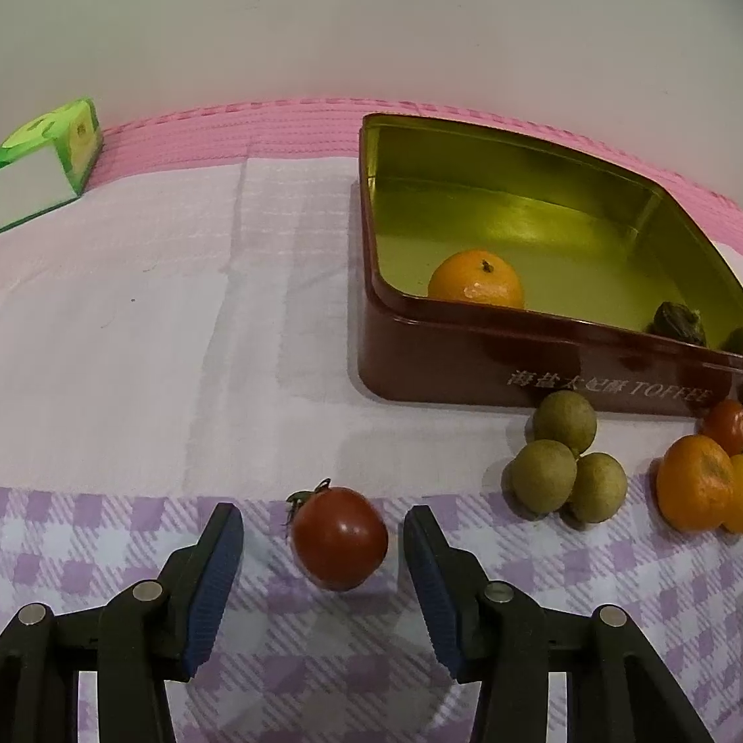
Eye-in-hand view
Prompt: Moving the green tissue box at pixel <43, 163> toward the small red tomato at pixel <338, 534>: is that a move to the left or to the right in this view?
Response: Right.

Prompt: In the image, to move the green tissue box at pixel <43, 163> to the small red tomato at pixel <338, 534>, is the direction down or up?
Response: Down.

Prompt: Does the small red tomato at pixel <338, 534> measure more than 1.3 centimetres in width? Reply YES or NO.
Response: YES.

Prompt: Against the small red tomato at pixel <338, 534>, is the green tissue box at pixel <43, 163> farther from or nearer to the camera? Reply farther or closer.
Response: Farther.

